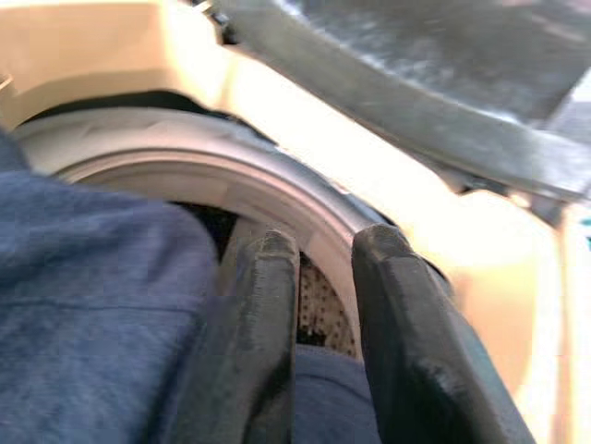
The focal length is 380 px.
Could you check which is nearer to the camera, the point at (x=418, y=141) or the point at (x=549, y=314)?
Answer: Pretty sure it's the point at (x=549, y=314).
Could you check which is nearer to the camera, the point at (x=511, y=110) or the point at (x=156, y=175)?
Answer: Pretty sure it's the point at (x=511, y=110).
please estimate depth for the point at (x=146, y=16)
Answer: Roughly 14.5 inches.
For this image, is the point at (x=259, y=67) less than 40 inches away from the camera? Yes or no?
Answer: yes
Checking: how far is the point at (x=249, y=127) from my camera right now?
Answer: Its depth is about 16.2 inches.
